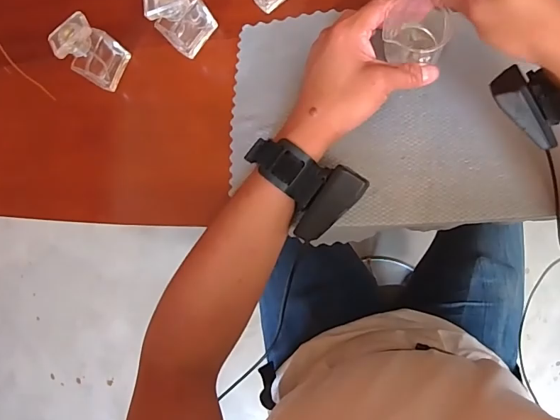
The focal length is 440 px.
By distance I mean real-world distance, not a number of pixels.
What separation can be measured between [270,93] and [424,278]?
0.395 meters

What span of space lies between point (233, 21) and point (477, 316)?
492 mm

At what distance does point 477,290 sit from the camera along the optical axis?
0.577m

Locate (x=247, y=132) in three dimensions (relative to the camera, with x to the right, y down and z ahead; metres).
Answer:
(-0.031, -0.073, 0.410)

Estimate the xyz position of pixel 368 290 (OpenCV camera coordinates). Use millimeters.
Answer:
(129, 122, 640)

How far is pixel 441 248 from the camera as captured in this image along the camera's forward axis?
0.678 metres

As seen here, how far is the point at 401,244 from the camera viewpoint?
1169 mm

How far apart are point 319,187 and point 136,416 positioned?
0.826ft

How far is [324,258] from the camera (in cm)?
62.5

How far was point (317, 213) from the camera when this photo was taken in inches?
14.27

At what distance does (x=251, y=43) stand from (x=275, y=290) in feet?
1.182

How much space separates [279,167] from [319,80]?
78 millimetres

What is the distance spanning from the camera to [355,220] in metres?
0.393

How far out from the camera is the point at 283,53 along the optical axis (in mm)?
406

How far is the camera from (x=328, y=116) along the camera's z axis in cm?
33.2

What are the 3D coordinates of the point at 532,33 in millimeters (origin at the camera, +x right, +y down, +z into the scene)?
(156, -108, 223)

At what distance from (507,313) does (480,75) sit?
14.47 inches

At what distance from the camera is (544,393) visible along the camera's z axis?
1.022 m
